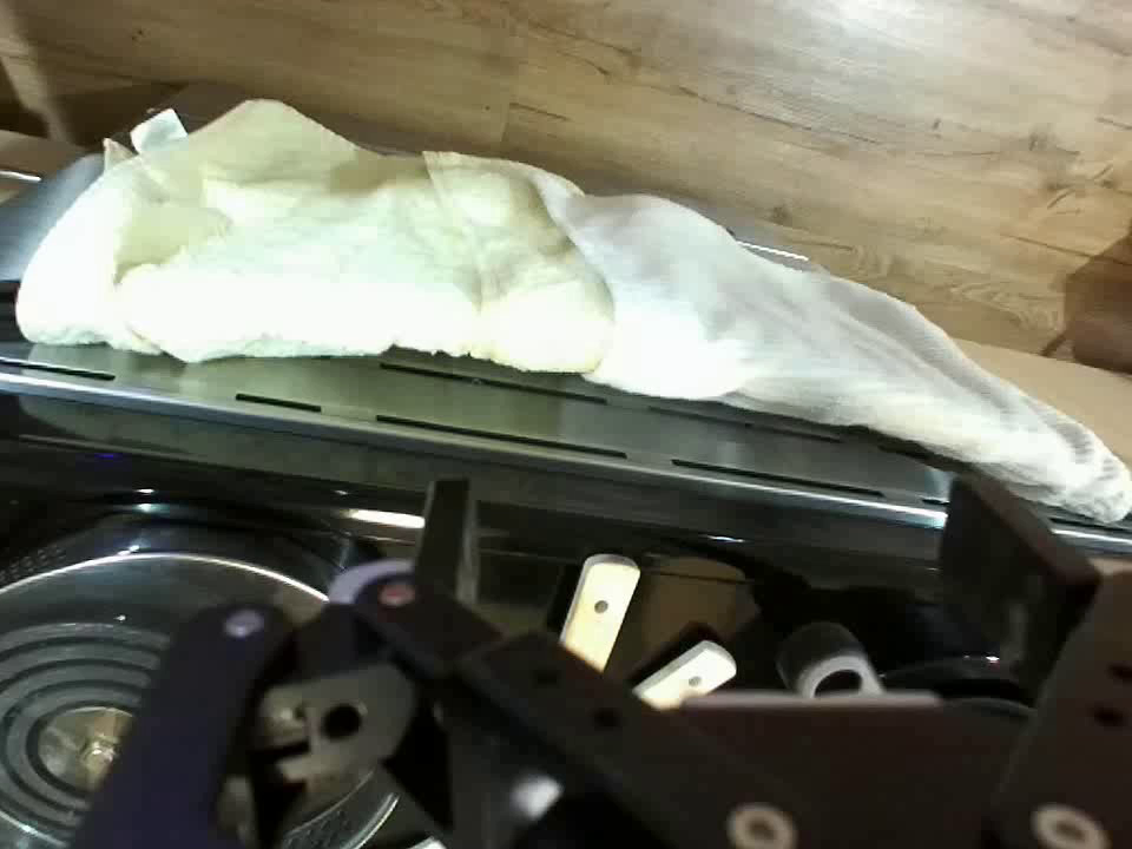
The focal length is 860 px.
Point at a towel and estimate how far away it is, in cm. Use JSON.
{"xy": [256, 243], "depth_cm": 43.2}
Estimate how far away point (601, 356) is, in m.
0.425
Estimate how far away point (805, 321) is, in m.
0.509
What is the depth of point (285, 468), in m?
0.358
